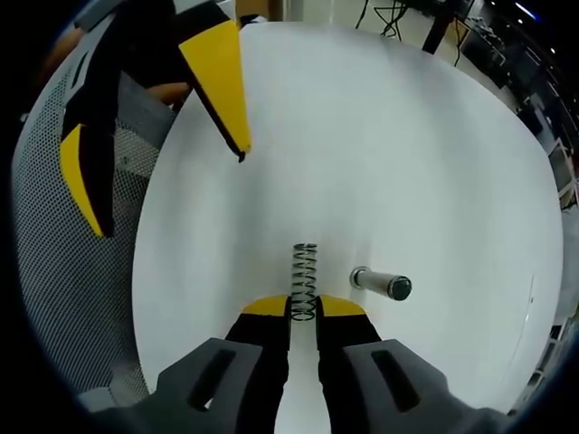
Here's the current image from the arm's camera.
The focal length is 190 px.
Operator: In this picture, how far from the camera is the spring @ (305, 276) in metres?
Robot: 0.122 m.
Operator: In this picture, how far from the camera is pixel (422, 103) in metres?
Robot: 0.166 m.
Operator: In this picture, how far from the camera is pixel (383, 231) in metres?
Robot: 0.130 m.
